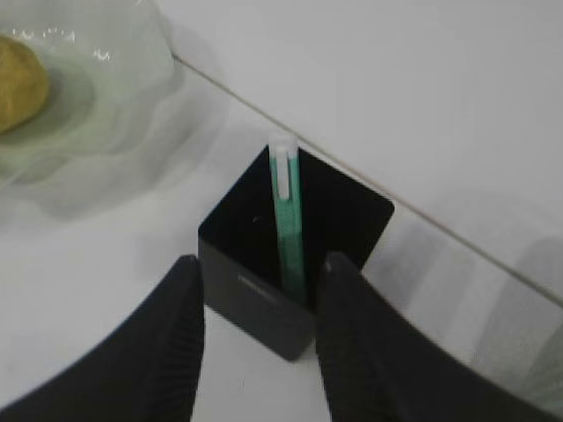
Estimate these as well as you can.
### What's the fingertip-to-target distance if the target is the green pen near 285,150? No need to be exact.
129 millimetres

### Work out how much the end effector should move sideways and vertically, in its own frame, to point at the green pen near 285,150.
right 15 millimetres, down 22 millimetres

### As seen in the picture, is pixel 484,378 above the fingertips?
no

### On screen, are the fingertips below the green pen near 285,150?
yes

